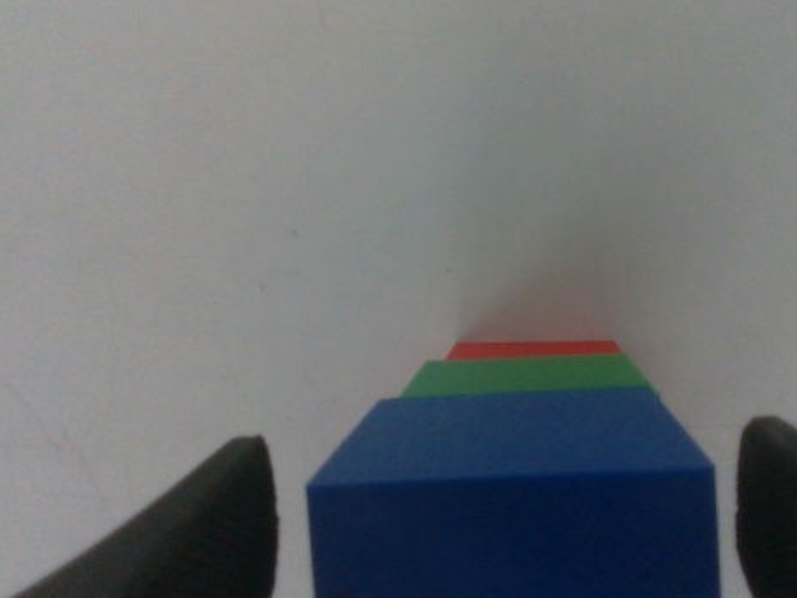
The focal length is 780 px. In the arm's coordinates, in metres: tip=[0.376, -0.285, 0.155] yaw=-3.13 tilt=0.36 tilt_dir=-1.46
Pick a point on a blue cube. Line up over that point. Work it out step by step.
Blue cube: at (514, 494)
Spot straight below the gripper: (520, 478)
Error right in the picture ≈ -0.001 m
Error up in the picture ≈ -0.003 m
Picture right, in the arm's axes = (cos(yaw), sin(yaw)) = (cos(-3.13), sin(-3.13)) = (-1.000, -0.012)
Picture up, in the arm's axes = (-sin(yaw), cos(yaw)) = (0.012, -1.000)
Move = error right · picture right + error up · picture up = -0.001 · (-1.000, -0.012) + (-0.003) · (0.012, -1.000) = (0.001, 0.003) m
New position = tip + move = (0.376, -0.285) + (0.001, 0.003) = (0.377, -0.282) m
Distance to move = √(0.001² + 0.003²) = 0.003 m
Lined up to begin with (within 0.02 m)? 0.003 < 0.02, so yes
